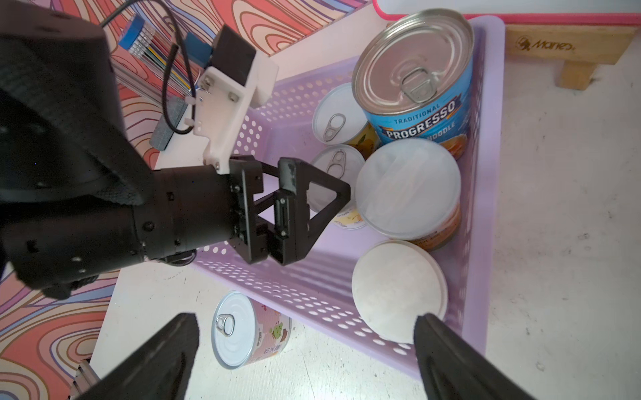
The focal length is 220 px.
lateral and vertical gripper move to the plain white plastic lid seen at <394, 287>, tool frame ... Right 6 centimeters; down 4 centimeters
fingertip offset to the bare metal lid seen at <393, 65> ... Right 7 centimeters; up 10 centimeters; forward 15 centimeters
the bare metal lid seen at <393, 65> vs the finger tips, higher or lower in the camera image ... Higher
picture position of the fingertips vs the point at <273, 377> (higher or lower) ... Higher
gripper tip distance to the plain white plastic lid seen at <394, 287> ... 10 centimeters
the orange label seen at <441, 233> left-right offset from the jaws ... Right 10 centimeters
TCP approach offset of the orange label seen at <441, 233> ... 8 centimeters
